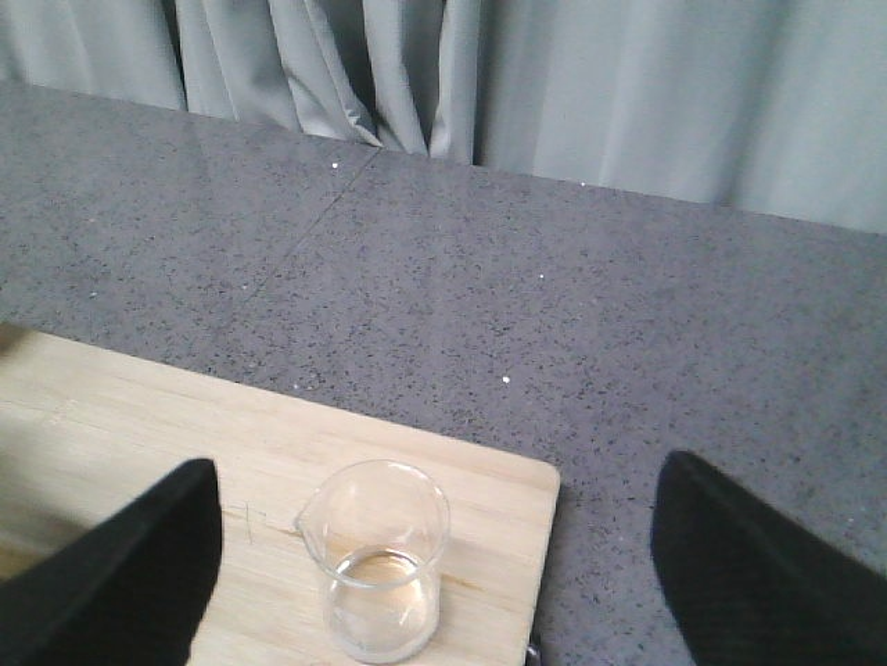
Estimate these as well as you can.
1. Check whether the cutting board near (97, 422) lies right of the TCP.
no
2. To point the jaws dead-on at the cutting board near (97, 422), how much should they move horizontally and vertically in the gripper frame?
It's 16.8 cm left and 9.3 cm down.
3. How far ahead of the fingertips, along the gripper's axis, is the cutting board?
19.7 cm from the fingertips.
